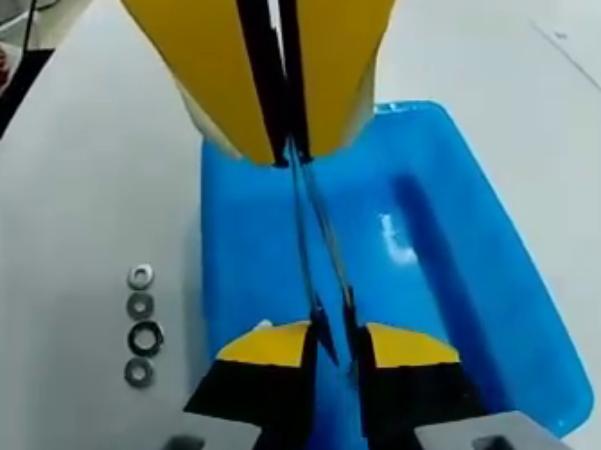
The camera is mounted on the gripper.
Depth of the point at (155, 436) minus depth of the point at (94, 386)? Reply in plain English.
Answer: Estimated -0.097 meters.
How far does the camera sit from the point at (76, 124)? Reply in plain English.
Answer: The camera is 0.266 meters from the point at (76, 124).
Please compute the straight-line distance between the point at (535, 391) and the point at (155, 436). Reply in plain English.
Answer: Roughly 0.135 meters.
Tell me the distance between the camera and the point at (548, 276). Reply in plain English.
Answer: Approximately 0.177 meters.
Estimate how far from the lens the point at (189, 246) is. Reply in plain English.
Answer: 0.202 meters from the camera.
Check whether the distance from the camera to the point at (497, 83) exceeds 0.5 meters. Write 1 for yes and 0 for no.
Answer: 0
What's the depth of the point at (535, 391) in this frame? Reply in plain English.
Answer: It's roughly 0.120 meters from the lens.
